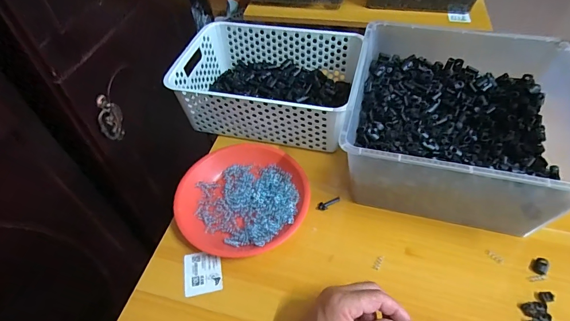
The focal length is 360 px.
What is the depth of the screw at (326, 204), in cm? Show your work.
Edges: (316, 207), (340, 200)
True span ≈ 3.8 cm
Span in the image = √((340 - 316)² + (207 - 200)²) = 25 px
Depth = focal length · true span / span in the image = 360 · 3.8 / 25 = 54.7 cm
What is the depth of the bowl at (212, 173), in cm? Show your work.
Edges: (173, 200), (310, 200)
True span ≈ 20.9 cm
Span in the image = 310 - 173 = 137 px
Depth = focal length · true span / span in the image = 360 · 20.9 / 137 = 54.9 cm
